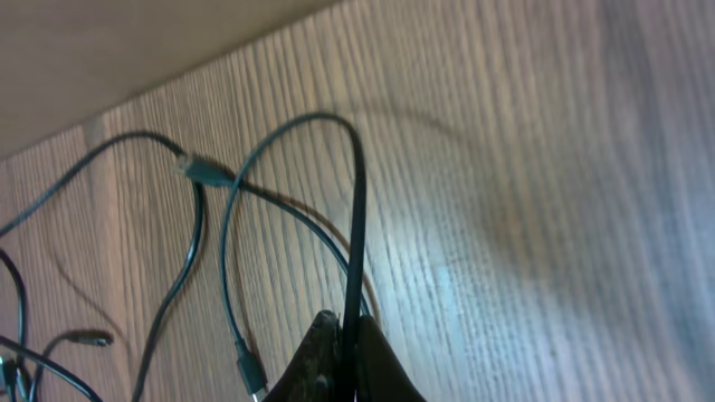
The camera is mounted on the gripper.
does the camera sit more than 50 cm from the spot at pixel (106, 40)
no
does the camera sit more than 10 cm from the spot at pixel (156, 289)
yes
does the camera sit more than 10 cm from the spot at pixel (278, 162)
yes
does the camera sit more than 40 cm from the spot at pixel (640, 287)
no
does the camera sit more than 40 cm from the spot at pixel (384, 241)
no
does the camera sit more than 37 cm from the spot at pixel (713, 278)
no
